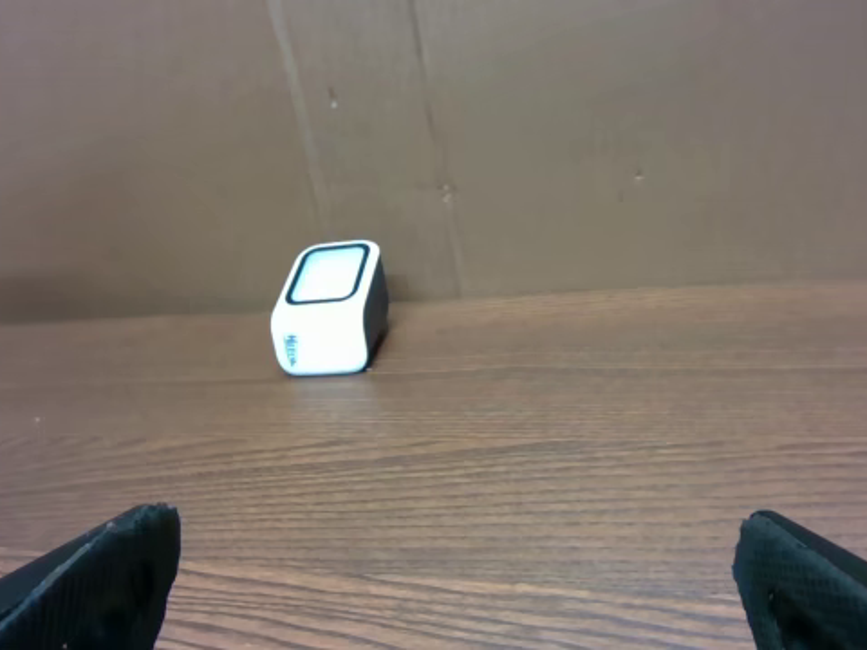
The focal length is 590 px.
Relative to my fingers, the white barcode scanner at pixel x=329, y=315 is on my left.
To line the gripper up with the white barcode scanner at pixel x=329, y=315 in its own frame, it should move 0.117 m to the left and 0.137 m down.
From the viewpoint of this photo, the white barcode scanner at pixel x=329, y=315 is 0.516 m away.
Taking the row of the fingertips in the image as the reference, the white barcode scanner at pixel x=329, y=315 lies above it.
